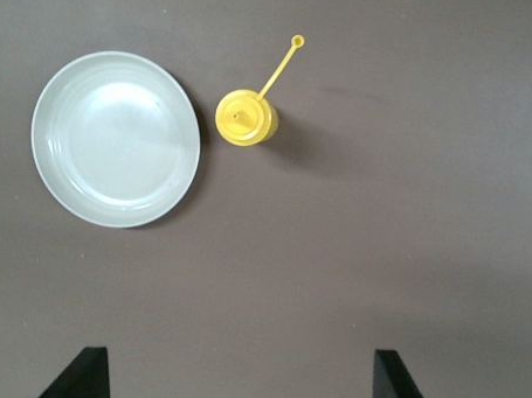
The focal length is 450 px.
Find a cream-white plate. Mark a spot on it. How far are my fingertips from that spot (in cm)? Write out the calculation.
Where the fingertips would meet: at (245, 360), depth ≈ 16.4 cm
Cream-white plate: at (115, 130), depth ≈ 52.9 cm
Ahead = object depth - fingertip depth = 52.9 - 16.4 = 36.5 cm
Right of the fingertips ≈ -17.7 cm
Down from the fingertips ≈ -13.7 cm
Straight-line distance = sqrt(ahead^2 + right^2 + down^2) = sqrt(36.5^2 + (-17.7)^2 + (-13.7)^2) = 42.8 cm
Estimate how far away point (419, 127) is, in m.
0.506
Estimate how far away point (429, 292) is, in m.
0.530
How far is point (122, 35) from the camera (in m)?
0.519
